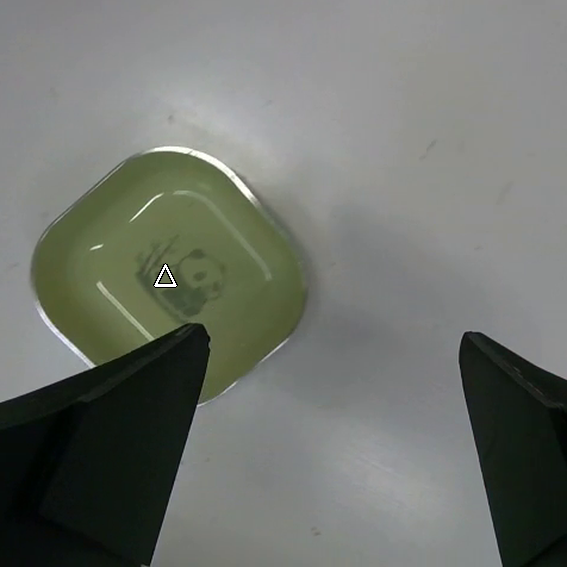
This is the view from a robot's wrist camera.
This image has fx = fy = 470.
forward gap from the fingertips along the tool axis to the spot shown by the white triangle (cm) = 12.0
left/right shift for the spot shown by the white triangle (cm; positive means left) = 11.8
